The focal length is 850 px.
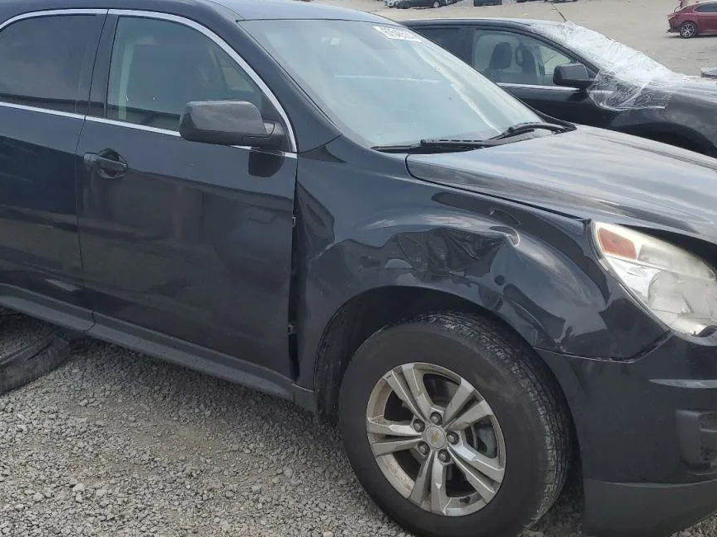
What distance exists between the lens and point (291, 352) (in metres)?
3.12

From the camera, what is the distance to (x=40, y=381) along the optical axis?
13.5 feet

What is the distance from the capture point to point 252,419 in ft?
12.4

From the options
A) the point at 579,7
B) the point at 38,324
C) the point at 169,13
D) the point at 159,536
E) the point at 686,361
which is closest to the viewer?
the point at 686,361

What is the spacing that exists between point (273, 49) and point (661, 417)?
1.93m

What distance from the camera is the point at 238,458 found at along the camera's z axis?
3.45 metres

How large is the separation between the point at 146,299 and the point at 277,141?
0.93 meters

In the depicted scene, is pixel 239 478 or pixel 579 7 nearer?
pixel 239 478

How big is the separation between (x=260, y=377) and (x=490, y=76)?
502 centimetres

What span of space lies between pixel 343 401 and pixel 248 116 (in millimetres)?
1050

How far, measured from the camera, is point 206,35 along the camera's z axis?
11.1ft

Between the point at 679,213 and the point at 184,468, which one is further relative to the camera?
the point at 184,468

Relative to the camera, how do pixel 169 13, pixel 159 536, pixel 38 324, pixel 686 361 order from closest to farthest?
1. pixel 686 361
2. pixel 159 536
3. pixel 169 13
4. pixel 38 324

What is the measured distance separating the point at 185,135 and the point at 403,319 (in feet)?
3.34

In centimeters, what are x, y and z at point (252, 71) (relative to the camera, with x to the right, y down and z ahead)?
(-40, -75, 323)

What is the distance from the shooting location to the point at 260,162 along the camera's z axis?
3.10 meters

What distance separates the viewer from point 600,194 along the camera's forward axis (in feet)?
8.89

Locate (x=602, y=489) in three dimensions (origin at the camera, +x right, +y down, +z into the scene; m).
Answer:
(0.72, 0.66, 2.52)

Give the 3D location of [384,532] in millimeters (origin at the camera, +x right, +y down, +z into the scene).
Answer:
(89, 924, 2957)

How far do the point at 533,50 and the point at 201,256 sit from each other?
496 centimetres

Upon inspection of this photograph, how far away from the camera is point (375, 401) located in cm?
287

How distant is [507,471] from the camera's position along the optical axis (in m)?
2.60
